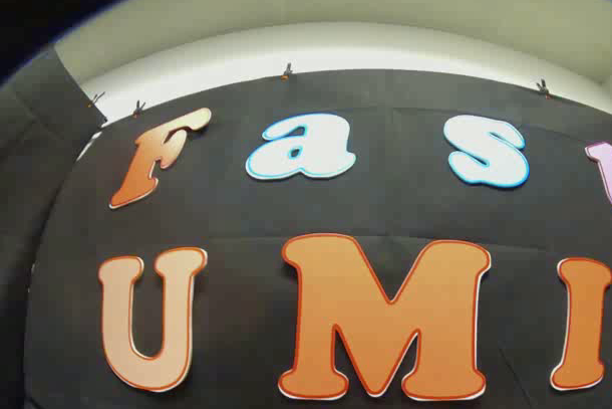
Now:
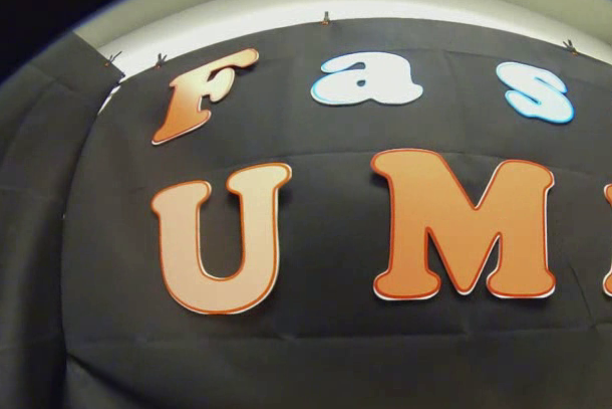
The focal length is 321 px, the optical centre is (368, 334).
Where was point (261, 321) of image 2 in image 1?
[180, 401]
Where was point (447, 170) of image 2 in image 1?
[363, 258]
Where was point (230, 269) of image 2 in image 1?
[153, 350]
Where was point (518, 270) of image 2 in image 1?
[439, 371]
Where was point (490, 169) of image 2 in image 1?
[413, 254]
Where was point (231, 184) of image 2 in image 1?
[158, 265]
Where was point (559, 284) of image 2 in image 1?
[491, 383]
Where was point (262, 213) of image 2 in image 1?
[179, 299]
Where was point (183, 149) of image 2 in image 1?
[132, 216]
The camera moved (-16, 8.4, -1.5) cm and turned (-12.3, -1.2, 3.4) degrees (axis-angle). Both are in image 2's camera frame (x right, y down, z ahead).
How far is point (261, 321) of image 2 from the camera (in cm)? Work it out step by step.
Match in image 1: (180, 401)
Lens distortion: too large to triangulate
Depth ~ 61.2 cm
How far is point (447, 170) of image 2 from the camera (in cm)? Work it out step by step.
Match in image 1: (363, 258)
Lens distortion: too large to triangulate
Depth ~ 53.4 cm
